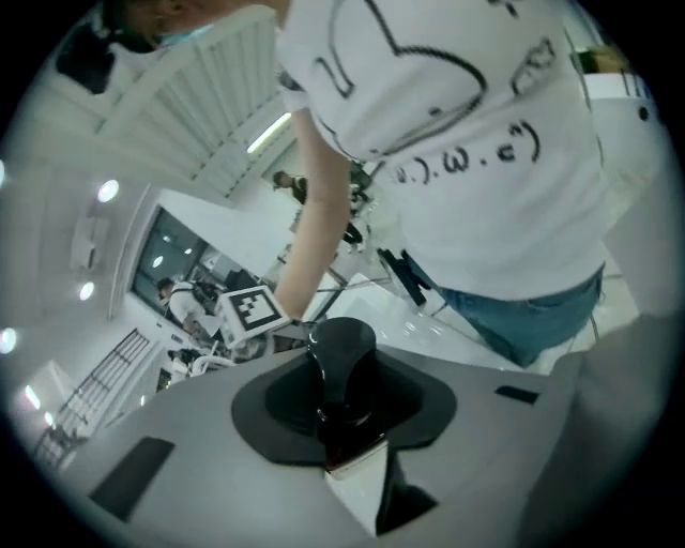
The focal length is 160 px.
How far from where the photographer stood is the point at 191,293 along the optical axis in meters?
1.265

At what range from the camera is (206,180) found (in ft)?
7.292

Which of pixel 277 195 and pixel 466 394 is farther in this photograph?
pixel 277 195

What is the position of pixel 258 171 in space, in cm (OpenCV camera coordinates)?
(-221.6, -263.5, 373.1)

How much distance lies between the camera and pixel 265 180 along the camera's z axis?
387.6 centimetres

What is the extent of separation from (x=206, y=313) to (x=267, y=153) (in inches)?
170.77

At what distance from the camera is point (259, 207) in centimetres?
397.7

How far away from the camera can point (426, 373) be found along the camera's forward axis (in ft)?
0.205

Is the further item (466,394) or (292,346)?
(292,346)

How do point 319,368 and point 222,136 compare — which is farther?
point 222,136

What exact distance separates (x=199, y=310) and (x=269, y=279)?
3048 mm

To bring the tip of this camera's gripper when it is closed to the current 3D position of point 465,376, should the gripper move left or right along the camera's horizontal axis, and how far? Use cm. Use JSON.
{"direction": "right", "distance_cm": 4.4}

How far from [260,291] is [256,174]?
16.009 ft

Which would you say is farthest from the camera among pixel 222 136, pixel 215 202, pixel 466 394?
pixel 215 202

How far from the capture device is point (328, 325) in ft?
0.325

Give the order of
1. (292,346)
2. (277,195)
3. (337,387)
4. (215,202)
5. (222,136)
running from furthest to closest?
(277,195), (215,202), (222,136), (292,346), (337,387)

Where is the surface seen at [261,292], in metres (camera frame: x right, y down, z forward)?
(-0.105, 0.033, 0.202)

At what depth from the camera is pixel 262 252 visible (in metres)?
4.247

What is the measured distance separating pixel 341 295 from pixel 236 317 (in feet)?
1.776

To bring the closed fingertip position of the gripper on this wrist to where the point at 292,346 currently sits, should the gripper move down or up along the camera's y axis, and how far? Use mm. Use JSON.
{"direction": "down", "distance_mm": 45}

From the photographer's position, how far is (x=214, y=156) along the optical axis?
196.5 centimetres

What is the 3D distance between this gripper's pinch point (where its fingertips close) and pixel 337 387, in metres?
0.034

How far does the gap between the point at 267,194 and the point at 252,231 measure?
3.641 feet

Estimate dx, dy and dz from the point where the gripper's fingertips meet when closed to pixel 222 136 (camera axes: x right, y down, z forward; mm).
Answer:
(-1842, -2112, 1625)

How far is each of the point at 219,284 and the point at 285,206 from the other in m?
3.134

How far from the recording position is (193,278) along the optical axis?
391.2 centimetres

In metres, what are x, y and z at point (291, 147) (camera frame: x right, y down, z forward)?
(-1.376, -3.468, 3.863)
